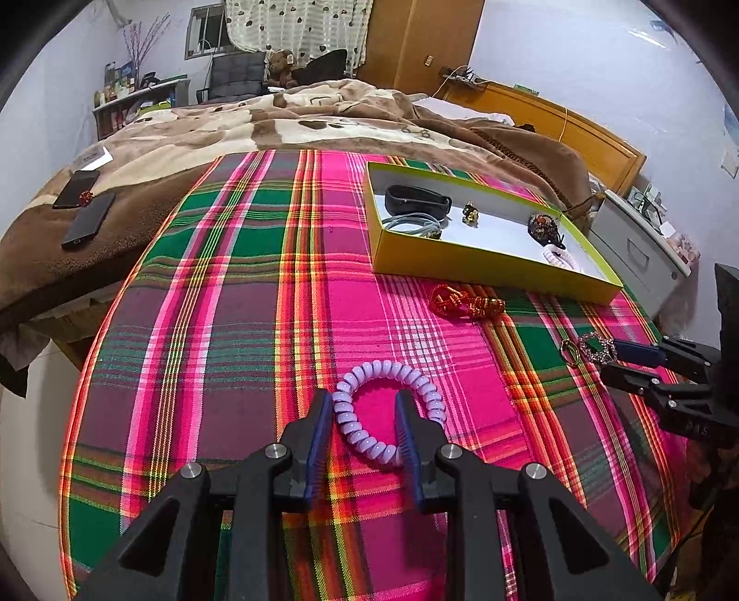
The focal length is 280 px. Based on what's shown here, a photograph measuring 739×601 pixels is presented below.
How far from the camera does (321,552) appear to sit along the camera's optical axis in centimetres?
8.4

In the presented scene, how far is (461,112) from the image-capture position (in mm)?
1234

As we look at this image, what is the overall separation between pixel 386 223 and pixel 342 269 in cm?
8.0

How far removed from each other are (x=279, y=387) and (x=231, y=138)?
0.682 metres

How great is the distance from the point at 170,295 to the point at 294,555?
0.161m

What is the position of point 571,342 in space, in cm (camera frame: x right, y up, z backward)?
(16.4, -1.5, -18.4)

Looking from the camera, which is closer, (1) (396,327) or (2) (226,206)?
(1) (396,327)

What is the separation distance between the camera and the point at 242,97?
1438 mm

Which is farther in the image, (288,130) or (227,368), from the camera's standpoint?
(288,130)

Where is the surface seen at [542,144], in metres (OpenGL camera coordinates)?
(0.623, 0.629, -0.712)

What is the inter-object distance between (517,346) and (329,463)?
14.1 cm

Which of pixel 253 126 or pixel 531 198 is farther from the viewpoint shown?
pixel 253 126

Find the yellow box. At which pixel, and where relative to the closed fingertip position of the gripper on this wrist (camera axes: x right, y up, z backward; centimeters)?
(490, 271), offset (9.2, 7.3, -6.4)

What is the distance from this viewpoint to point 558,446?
0.128m

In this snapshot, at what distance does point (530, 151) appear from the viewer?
0.744 meters

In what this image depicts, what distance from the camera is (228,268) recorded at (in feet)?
0.569

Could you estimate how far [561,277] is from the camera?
0.202 metres

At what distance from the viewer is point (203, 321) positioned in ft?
0.470

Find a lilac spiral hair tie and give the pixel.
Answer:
(370,444)
